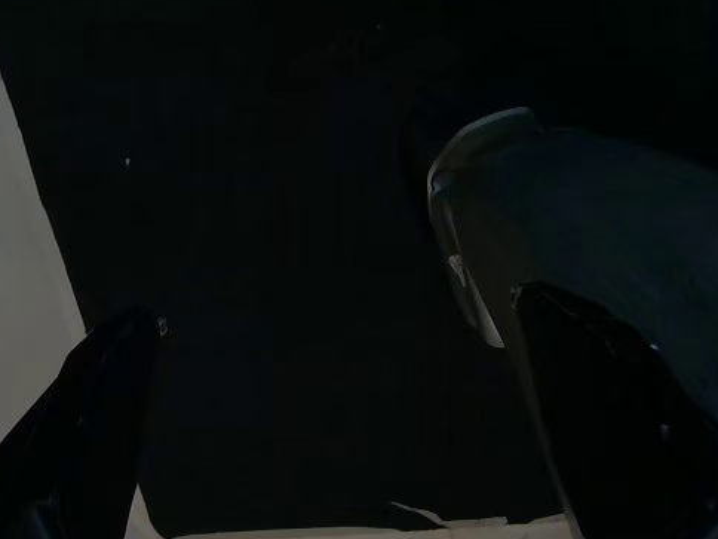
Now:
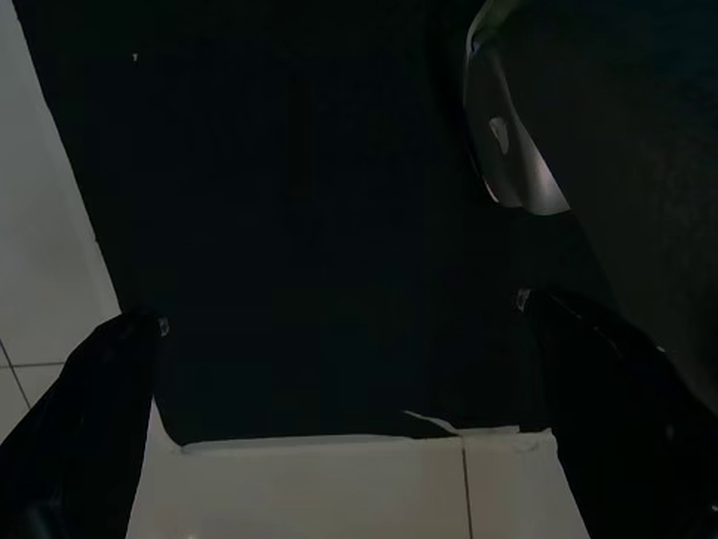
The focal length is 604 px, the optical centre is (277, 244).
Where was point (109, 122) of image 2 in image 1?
[100, 219]
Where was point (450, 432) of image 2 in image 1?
[438, 524]
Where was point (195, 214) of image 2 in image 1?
[182, 307]
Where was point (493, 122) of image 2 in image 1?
[452, 259]
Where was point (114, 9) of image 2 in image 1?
[108, 116]
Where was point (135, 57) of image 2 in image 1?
[127, 162]
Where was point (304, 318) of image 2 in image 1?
[290, 409]
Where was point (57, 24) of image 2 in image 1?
[53, 129]
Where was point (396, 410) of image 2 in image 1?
[383, 501]
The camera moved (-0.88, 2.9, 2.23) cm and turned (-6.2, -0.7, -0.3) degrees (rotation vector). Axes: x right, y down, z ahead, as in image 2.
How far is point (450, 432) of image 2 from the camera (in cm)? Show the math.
Same point in image 1: (438, 524)
Lens distortion: small
With the camera's turn undone = (438, 524) rotated by (6.2, 0.7, 0.3) degrees = (438, 450)
Disparity in y = 450 - 432 = 18 px
Pixels from centre = 450 - 244 = 206 px
Depth = (focal length · move down - pixels from centre · move ahead) / disparity = (604 · 2.9 - 206 · 2.23) / 18 = (1751.6 - 459.38) / 18 = 1292.22 / 18 = 71.8 cm
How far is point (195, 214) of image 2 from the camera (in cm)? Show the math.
Same point in image 1: (182, 307)
Lens distortion: small
With the camera's turn undone = (182, 307) rotated by (6.2, 0.7, 0.3) degrees = (190, 241)
Disparity in y = 241 - 214 = 27 px
Pixels from centre = 241 - 244 = -3 px
Depth = (focal length · move down - pixels from centre · move ahead) / disparity = (604 · 2.9 - (-3) · 2.23) / 27 = (1751.6 - (-6.69)) / 27 = 1758.29 / 27 = 65.1 cm
